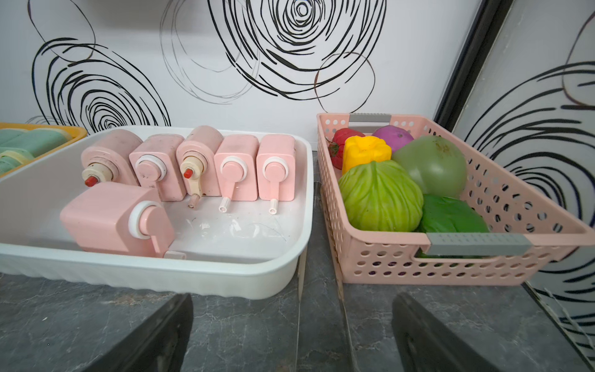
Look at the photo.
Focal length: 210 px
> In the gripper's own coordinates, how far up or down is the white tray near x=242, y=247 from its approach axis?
Down 0.089 meters
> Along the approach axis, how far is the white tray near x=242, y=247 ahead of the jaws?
Around 0.133 meters
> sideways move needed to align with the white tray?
Left 0.061 meters
